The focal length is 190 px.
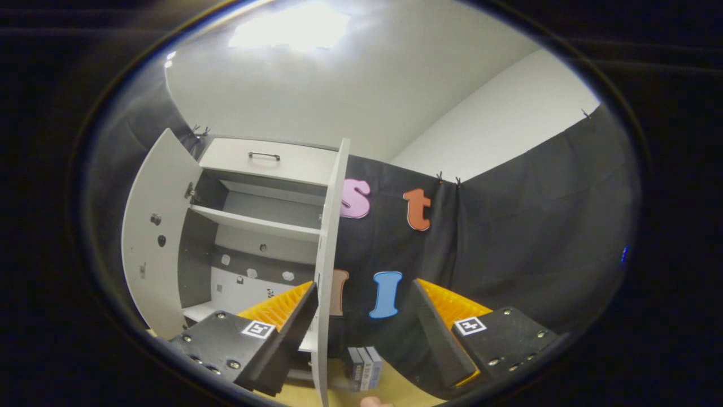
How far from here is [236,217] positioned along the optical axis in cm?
46.2

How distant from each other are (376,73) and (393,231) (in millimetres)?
1676

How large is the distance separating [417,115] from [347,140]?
1972 millimetres

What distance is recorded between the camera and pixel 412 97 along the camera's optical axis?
1581 mm

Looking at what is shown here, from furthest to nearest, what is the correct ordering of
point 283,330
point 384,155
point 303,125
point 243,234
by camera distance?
point 384,155
point 303,125
point 243,234
point 283,330

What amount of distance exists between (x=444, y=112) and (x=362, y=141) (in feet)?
3.968

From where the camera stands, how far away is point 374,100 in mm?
1684

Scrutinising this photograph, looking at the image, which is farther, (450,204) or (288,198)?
(450,204)

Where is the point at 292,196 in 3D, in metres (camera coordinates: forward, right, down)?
(0.709, -0.291, -0.049)

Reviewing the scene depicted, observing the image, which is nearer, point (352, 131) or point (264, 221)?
point (264, 221)

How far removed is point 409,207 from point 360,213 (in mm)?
289

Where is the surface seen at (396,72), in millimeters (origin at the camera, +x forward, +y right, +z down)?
(1283, 333, -1493)

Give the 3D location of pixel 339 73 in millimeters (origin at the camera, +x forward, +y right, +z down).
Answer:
(1320, -232, -1499)

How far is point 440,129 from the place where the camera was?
1704mm

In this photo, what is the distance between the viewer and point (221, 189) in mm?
624

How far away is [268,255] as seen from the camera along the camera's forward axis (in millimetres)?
682

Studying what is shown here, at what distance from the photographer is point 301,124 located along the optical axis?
2042 millimetres

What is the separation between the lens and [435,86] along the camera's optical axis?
4.524 feet

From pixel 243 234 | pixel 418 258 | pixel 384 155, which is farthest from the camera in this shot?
pixel 384 155

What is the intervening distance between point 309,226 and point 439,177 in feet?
2.964

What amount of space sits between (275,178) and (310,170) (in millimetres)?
120

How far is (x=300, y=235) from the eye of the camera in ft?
1.906

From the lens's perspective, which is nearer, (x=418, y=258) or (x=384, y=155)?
(x=418, y=258)
